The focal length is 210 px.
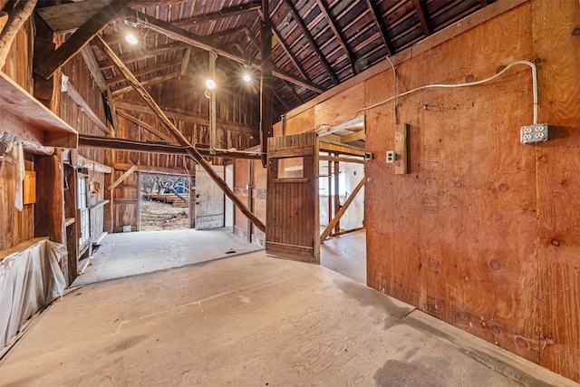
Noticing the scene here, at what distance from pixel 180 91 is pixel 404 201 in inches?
301

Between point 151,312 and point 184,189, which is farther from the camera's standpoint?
point 184,189

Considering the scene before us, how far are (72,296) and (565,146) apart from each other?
14.9ft

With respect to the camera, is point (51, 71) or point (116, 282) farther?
point (116, 282)

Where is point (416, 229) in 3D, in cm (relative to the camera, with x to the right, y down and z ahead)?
(126, 36, 207)

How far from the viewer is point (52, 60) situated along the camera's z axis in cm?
208

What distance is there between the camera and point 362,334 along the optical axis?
1714 mm

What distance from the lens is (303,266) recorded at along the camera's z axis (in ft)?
10.7

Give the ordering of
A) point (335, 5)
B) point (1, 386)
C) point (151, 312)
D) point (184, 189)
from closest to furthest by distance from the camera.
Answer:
point (1, 386)
point (151, 312)
point (335, 5)
point (184, 189)

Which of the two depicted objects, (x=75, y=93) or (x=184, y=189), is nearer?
(x=75, y=93)

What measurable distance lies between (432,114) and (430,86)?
0.26m

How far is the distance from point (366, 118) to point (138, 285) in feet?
11.6

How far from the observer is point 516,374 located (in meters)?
1.34

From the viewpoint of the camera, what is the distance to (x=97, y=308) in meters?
2.09

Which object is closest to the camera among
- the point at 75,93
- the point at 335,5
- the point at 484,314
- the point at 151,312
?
the point at 484,314

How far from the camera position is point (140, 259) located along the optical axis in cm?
368

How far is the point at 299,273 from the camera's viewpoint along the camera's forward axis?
9.78ft

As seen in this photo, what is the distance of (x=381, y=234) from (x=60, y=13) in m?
4.18

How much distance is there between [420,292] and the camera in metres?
2.04

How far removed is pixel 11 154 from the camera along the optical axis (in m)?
1.66

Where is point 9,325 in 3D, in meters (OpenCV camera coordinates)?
(-2.17, 1.03, 1.61)

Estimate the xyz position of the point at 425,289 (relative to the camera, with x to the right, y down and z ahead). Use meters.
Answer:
(1.31, 0.93, 2.01)

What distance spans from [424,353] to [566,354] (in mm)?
809
